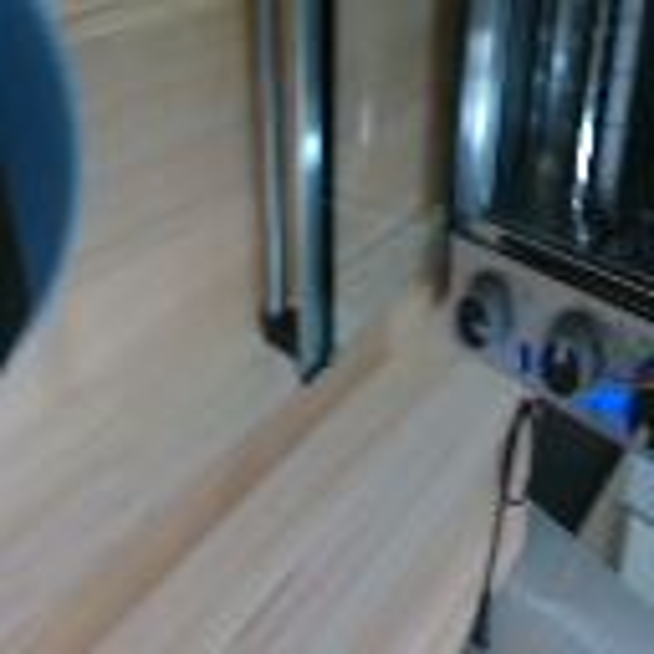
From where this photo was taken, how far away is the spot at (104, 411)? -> The camera is 32.4 centimetres from the spot at (104, 411).
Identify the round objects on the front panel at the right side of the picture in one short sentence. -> They are control knobs.
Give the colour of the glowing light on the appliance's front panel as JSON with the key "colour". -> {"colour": "blue"}
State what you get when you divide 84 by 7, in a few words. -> It is twelve
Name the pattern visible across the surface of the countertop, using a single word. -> Woodgrain
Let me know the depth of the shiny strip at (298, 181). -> About 33.9 centimetres.
